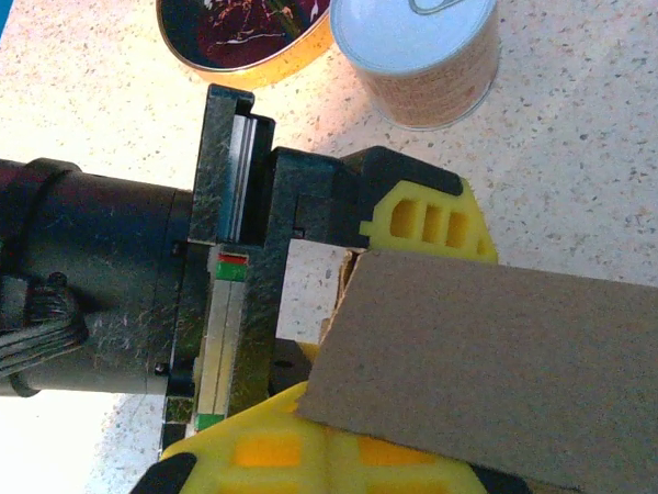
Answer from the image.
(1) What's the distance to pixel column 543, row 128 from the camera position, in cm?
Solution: 22cm or so.
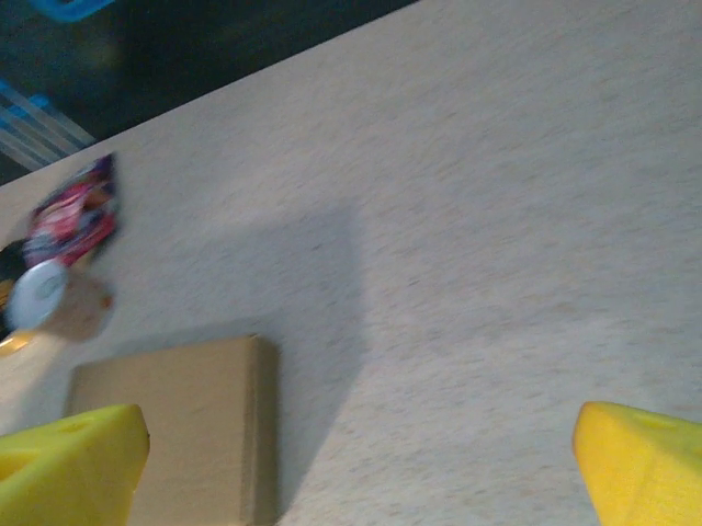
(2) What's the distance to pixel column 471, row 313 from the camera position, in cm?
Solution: 34cm or so.
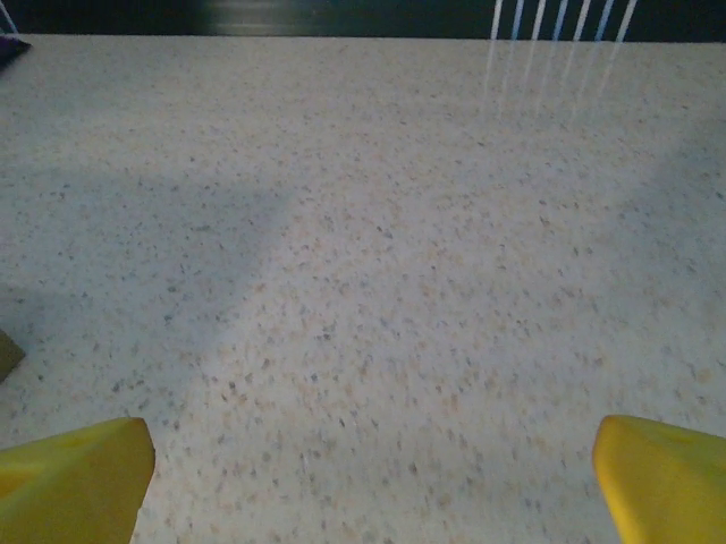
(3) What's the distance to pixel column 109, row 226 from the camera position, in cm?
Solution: 25cm or so.
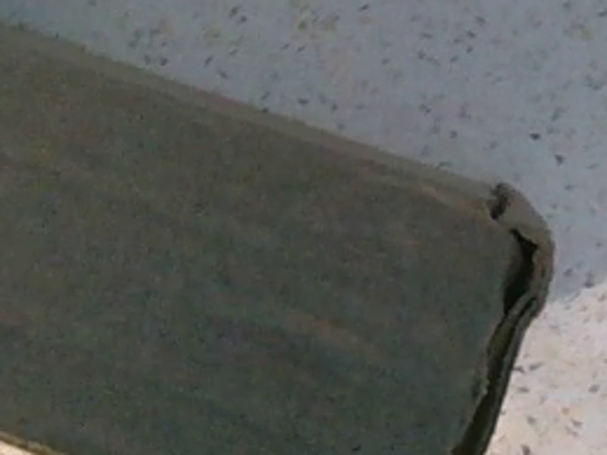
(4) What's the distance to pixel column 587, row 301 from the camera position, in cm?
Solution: 23cm or so.
